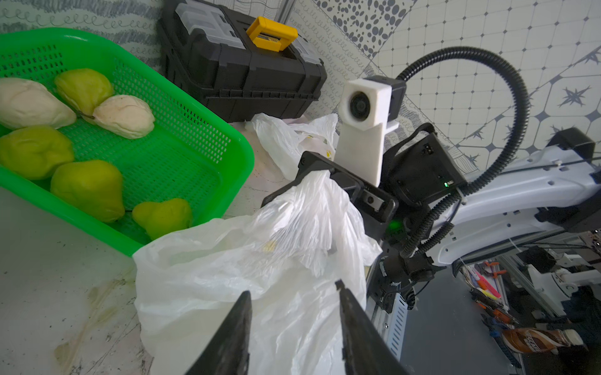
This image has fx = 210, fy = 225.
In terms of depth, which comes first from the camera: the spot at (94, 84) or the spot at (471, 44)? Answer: In the depth comparison of the spot at (94, 84) and the spot at (471, 44), the closer one is the spot at (94, 84).
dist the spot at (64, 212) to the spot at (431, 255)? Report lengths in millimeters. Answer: Taking depth into account, the spot at (64, 212) and the spot at (431, 255) are 579 millimeters apart.
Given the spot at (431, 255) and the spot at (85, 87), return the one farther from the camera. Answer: As for the spot at (431, 255) and the spot at (85, 87), the farther away is the spot at (431, 255).
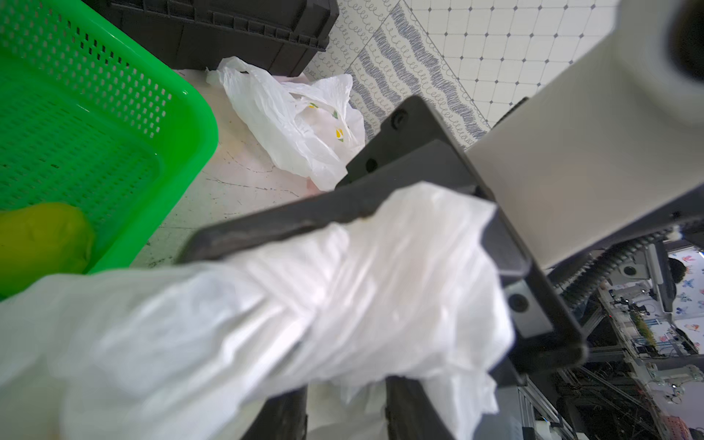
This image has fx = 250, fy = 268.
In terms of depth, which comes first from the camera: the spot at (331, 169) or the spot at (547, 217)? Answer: In the depth comparison of the spot at (331, 169) and the spot at (547, 217), the closer one is the spot at (547, 217).
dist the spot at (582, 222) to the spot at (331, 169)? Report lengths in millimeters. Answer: Taking depth into account, the spot at (582, 222) and the spot at (331, 169) are 369 millimeters apart.
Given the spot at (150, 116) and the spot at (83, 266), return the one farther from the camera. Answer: As for the spot at (150, 116) and the spot at (83, 266), the farther away is the spot at (150, 116).
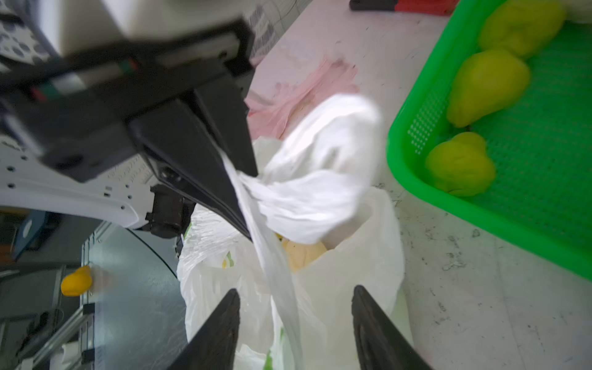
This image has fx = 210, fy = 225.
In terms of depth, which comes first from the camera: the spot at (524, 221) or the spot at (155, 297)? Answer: In the depth comparison of the spot at (524, 221) and the spot at (155, 297), the closer one is the spot at (524, 221).
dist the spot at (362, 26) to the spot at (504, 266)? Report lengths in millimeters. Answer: Taking depth into account, the spot at (362, 26) and the spot at (504, 266) are 458 millimeters apart.
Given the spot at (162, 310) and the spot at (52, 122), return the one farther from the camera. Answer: As for the spot at (162, 310) and the spot at (52, 122), the farther away is the spot at (162, 310).
